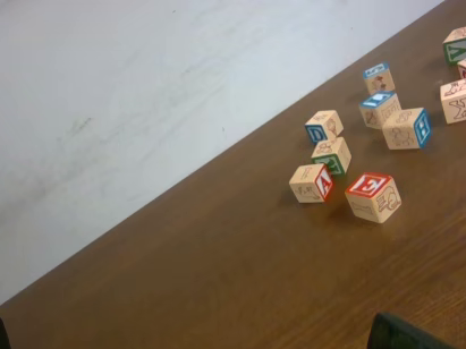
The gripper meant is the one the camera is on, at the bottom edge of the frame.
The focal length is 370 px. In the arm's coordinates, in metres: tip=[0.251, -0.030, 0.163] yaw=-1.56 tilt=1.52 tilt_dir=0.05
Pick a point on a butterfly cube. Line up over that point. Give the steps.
Butterfly cube: at (373, 194)
Going straight down, the gripper lands: below the image
Gap right in the image: about 0.094 m
Gap up in the image: about 0.209 m
Image right, in the arm's axes = (cos(yaw), sin(yaw)) = (cos(-1.56), sin(-1.56)) = (0.011, -1.000)
Image up, in the arm's axes = (-sin(yaw), cos(yaw)) = (1.000, 0.011)
Move = gap right * image right + gap up * image up = 0.094 * (0.011, -1.000) + 0.209 * (1.000, 0.011) = (0.210, -0.092) m
Goal = tip + move = (0.251, -0.030) + (0.210, -0.092) = (0.461, -0.122) m
Distance to move = sqrt(0.210^2 + (-0.092)^2) = 0.229 m
Already lined up (within 0.02 m)? 0.229 >= 0.02, so no
